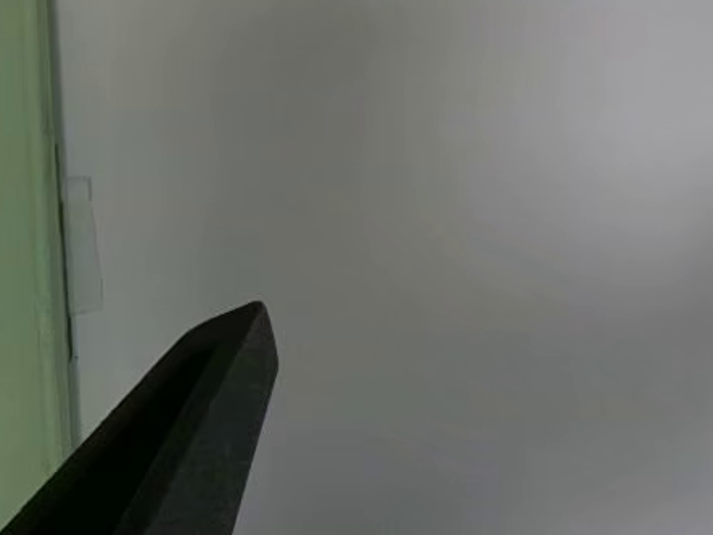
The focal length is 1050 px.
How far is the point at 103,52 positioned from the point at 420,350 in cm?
10.0

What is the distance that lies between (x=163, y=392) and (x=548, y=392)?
13.5 cm

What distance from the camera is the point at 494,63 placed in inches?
9.36

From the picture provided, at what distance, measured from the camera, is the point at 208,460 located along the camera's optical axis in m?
0.099

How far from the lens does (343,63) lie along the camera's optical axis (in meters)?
0.247

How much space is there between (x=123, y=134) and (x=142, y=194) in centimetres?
1.4

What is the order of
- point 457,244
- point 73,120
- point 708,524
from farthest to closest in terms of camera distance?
point 73,120
point 457,244
point 708,524

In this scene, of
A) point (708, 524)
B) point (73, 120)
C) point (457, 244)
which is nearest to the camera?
point (708, 524)

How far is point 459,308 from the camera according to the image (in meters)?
0.232

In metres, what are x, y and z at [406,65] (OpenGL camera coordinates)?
(0.012, 0.045, -0.243)

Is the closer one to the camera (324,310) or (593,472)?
(593,472)

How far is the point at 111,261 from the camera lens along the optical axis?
253mm

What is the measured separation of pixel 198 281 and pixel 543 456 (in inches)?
3.41

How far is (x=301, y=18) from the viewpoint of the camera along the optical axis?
25.1 cm

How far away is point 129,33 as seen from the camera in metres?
0.260

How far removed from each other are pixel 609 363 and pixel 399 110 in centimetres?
7.3

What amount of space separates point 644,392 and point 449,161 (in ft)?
0.219

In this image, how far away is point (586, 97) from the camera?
0.760 ft

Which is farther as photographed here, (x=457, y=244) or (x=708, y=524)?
(x=457, y=244)

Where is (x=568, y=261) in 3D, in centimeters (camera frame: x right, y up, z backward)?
(4.7, 0.1, -22.7)

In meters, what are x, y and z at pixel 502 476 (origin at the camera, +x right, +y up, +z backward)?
(0.032, -0.045, -0.224)

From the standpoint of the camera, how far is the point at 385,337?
23.5 centimetres
